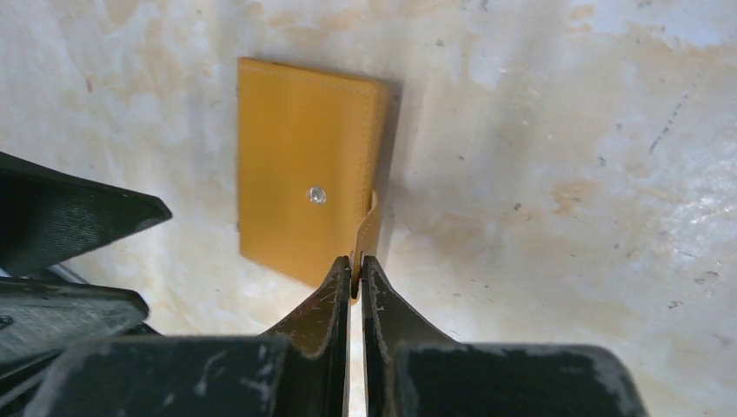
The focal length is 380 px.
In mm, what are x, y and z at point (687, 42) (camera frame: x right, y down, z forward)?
(92, -49, 107)

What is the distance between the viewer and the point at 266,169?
179 millimetres

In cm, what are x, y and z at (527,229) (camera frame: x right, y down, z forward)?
(6.1, 0.7, 14.4)

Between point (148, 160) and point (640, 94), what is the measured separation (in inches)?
10.39

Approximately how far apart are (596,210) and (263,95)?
0.142 m

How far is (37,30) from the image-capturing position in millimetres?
263

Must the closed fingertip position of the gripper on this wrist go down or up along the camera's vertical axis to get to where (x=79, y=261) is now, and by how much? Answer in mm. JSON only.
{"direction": "down", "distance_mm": 25}

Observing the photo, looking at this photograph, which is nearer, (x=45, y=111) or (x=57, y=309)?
(x=57, y=309)

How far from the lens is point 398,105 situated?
154 mm

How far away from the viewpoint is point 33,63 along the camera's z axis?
0.278 meters

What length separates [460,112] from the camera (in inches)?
5.63

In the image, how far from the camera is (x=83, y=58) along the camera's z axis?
0.247m

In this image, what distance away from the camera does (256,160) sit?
7.12 inches

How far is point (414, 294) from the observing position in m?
0.177

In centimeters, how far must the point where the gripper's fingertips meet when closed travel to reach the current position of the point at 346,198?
2.9

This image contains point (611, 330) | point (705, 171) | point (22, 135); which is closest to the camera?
point (705, 171)

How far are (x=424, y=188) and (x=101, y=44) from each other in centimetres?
22.7

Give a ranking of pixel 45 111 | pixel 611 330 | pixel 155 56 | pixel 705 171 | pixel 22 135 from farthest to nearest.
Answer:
pixel 22 135 > pixel 45 111 > pixel 155 56 > pixel 611 330 > pixel 705 171

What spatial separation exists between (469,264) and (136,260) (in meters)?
0.262

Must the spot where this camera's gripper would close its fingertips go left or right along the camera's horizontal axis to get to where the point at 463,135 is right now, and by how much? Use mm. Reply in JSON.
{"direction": "right", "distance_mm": 41}

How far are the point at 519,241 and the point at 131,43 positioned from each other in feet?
0.787

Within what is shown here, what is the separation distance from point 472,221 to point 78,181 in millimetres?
167

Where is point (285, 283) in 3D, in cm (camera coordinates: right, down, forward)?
(-4.8, 4.2, 21.7)

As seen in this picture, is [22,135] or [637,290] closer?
[637,290]

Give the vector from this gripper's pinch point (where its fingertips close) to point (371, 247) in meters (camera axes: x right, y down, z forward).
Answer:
(0.005, -0.005, 0.017)

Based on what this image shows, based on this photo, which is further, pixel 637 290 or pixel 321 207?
pixel 321 207

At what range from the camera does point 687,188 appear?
0.117 m
